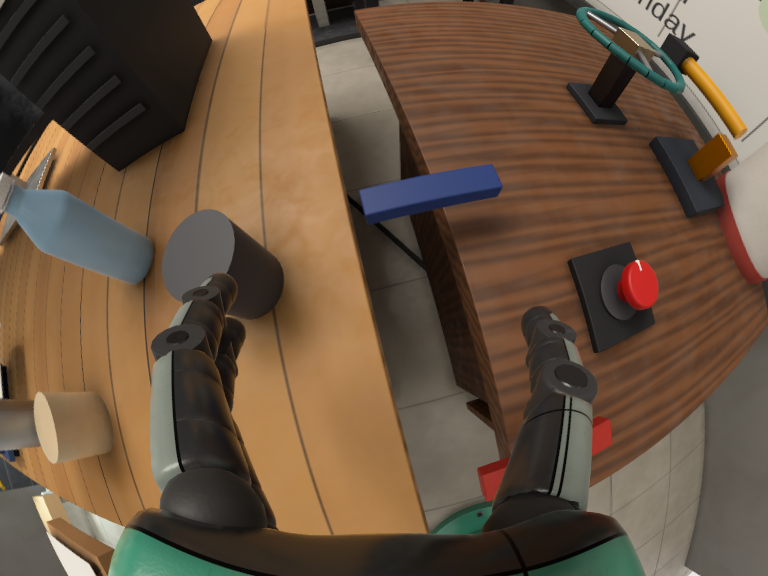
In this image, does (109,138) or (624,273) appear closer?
(624,273)

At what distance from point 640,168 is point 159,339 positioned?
574mm

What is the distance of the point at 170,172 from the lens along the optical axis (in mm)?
309

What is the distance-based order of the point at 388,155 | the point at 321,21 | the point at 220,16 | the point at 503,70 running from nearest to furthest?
1. the point at 503,70
2. the point at 220,16
3. the point at 388,155
4. the point at 321,21

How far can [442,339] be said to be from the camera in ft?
3.413

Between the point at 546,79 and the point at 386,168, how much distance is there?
913mm

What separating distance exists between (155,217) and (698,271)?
80.4 cm

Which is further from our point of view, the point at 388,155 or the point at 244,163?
the point at 388,155

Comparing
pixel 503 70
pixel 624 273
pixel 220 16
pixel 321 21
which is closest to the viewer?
pixel 624 273

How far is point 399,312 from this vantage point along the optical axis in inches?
42.21

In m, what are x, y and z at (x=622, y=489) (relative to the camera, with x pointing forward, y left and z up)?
(0.810, -1.127, -0.952)

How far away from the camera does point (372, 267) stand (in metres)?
1.117

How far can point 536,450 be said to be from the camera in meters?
0.053

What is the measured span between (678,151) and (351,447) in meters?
0.677

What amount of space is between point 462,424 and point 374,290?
0.602 meters

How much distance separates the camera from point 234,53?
37.1cm

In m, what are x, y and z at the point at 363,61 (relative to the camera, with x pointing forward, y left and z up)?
(1.419, 0.126, 1.393)

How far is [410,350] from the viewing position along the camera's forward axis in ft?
3.409

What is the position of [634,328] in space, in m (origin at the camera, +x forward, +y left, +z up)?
(0.253, -0.295, -0.048)

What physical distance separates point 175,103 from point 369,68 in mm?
1524

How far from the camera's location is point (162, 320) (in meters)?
0.261

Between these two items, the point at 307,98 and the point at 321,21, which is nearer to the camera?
the point at 307,98

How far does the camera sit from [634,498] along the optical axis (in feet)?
2.569
